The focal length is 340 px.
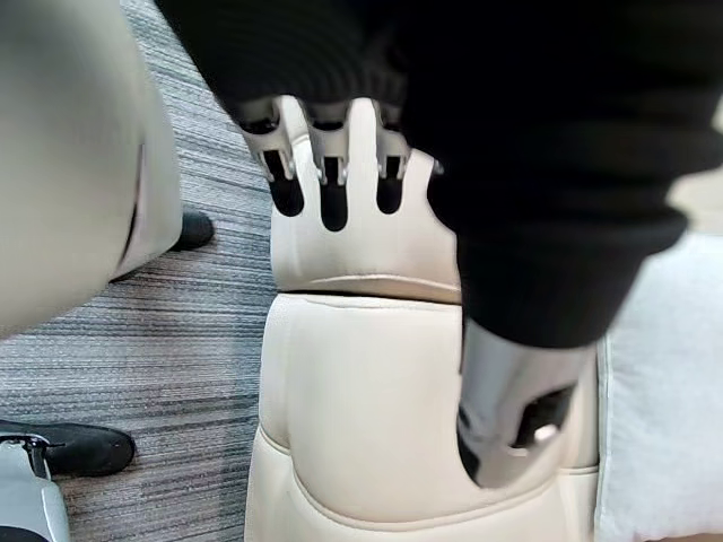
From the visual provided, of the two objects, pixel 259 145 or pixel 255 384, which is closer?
pixel 259 145

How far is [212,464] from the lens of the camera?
55.4 cm

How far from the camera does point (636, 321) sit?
386 millimetres

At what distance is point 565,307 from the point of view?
0.180ft

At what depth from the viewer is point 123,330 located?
504 millimetres

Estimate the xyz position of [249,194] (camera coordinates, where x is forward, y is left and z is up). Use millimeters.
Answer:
(595, 212, 147)

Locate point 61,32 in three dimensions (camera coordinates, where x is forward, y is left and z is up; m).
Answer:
(0.115, 0.106, 0.084)

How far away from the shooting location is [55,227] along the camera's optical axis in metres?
0.134

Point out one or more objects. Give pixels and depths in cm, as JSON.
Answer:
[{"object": "pale cushion", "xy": [667, 395], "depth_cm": 36.0}]

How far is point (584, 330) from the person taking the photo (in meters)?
0.057

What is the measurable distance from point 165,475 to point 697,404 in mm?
690

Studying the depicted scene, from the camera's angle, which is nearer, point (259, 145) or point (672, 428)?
point (259, 145)

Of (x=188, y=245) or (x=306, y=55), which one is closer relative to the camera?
(x=306, y=55)

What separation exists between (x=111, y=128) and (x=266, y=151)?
2.97 inches

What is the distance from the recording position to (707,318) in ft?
1.122

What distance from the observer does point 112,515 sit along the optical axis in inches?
18.98

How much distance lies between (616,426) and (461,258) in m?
0.458

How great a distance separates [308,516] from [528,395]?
32.1 centimetres
